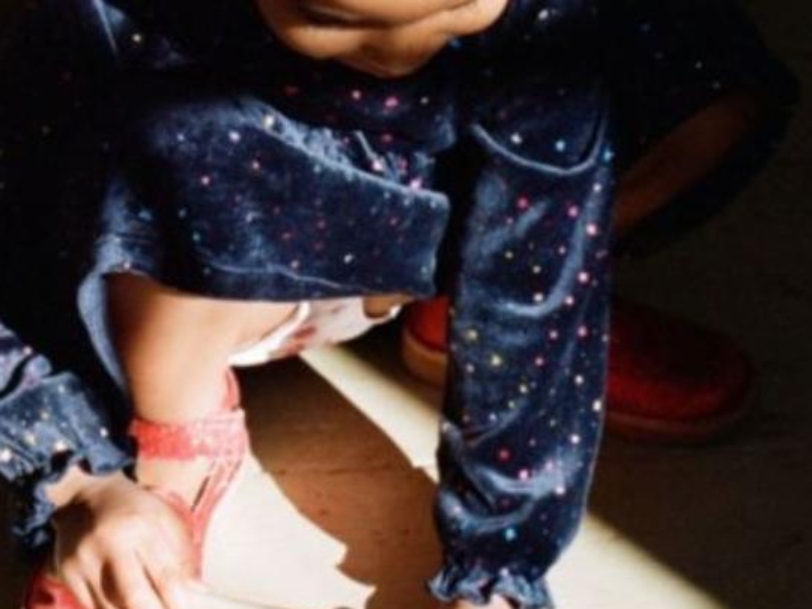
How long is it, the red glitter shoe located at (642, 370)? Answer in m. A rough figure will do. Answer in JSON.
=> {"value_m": 0.2}
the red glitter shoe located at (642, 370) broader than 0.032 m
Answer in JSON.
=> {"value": true}
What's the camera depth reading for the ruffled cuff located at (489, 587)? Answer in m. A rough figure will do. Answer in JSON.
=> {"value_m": 1.6}
